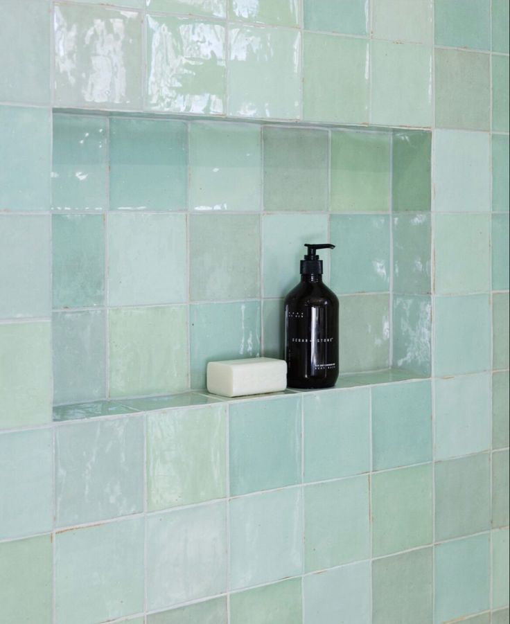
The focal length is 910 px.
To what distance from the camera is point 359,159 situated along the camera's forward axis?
142cm

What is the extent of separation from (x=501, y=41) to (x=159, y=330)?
0.72 m

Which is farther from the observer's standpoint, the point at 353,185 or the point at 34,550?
the point at 353,185

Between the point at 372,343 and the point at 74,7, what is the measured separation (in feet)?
2.28

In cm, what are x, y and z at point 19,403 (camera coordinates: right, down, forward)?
(-27, 10, 102)

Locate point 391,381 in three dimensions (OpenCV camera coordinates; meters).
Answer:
(0.20, 0.10, 1.36)

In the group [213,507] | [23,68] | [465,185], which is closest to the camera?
[23,68]

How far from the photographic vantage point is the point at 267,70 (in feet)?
3.91

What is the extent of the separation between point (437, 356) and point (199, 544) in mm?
478

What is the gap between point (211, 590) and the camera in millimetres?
1189

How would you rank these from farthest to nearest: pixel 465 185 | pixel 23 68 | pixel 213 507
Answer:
pixel 465 185 > pixel 213 507 > pixel 23 68

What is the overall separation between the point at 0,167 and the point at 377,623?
86cm

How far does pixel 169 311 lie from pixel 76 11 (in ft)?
1.36

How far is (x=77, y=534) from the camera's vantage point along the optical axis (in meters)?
1.08

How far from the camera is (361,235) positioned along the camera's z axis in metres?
1.43

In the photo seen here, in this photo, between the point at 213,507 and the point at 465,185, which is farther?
the point at 465,185

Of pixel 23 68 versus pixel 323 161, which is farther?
pixel 323 161

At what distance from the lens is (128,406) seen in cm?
117

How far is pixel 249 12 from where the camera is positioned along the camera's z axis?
1.17m

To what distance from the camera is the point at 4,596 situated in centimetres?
103

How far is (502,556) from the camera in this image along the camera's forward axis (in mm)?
1502

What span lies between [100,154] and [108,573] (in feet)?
1.75

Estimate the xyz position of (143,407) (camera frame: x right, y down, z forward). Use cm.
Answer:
(-14, 12, 117)
